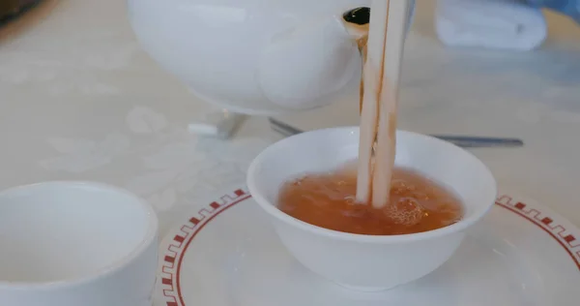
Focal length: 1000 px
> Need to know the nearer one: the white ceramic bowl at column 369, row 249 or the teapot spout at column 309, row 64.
The white ceramic bowl.
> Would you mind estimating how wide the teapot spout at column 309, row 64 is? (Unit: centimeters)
4.1 cm.
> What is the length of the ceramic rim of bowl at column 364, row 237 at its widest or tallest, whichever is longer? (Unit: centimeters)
10.2 cm.
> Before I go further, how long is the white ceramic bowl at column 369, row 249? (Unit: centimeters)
10.2 cm.
